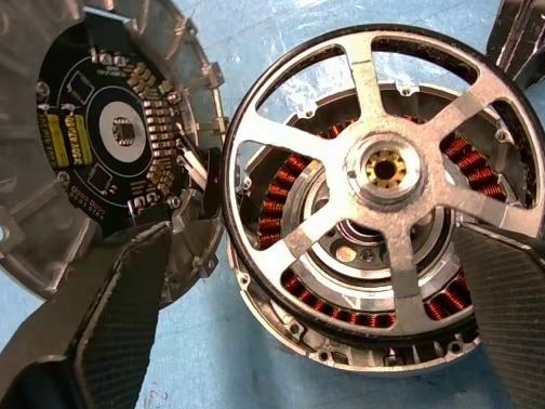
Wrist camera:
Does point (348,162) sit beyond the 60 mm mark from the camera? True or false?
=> true
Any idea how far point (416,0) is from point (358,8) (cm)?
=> 2.8 cm
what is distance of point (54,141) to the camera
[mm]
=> 90 mm
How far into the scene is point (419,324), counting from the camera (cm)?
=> 11.1 cm
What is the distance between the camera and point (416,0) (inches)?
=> 7.8 in
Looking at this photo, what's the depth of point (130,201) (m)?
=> 0.111 m
